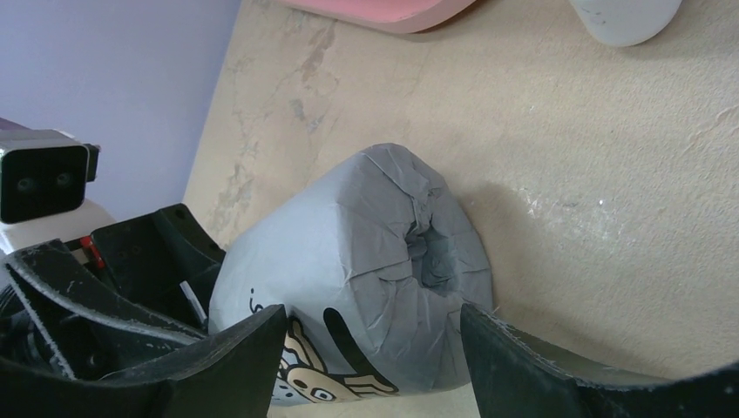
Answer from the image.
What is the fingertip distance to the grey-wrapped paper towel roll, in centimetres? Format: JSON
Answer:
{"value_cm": 2.4}
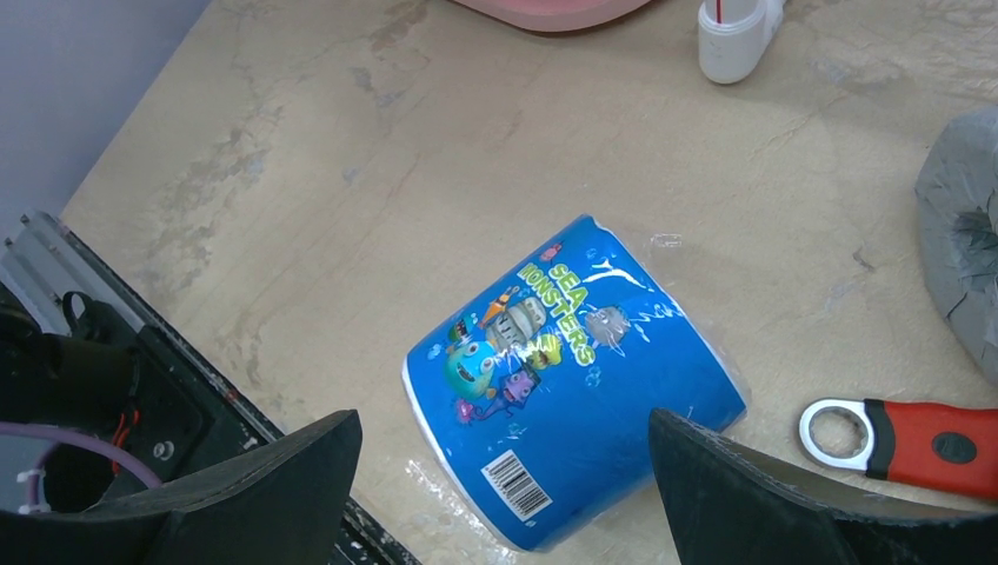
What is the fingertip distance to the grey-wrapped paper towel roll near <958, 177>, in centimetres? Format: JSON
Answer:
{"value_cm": 20.1}
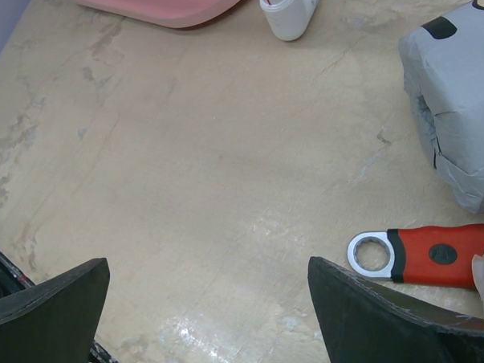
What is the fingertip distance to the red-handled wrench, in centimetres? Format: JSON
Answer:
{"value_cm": 15.1}
